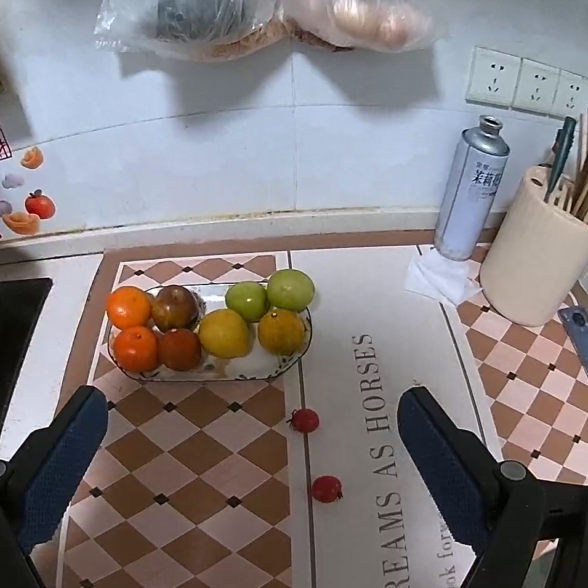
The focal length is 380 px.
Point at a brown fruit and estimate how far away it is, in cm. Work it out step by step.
Location: (175, 306)
Endpoints: (151, 308), (201, 308)
Size in the image = 201 - 151 = 50 px
Actual size ≈ 6.8 cm
Depth = focal length * actual size / size in the image = 380 * 6.8 / 50 = 51.7 cm
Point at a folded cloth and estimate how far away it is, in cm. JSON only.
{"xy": [438, 274], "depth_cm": 55.3}
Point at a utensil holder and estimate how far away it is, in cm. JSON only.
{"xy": [543, 253], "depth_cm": 39.6}
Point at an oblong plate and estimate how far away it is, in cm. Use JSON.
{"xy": [253, 370], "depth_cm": 47.4}
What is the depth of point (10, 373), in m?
0.496
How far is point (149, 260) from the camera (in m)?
0.643
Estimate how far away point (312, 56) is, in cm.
42.9
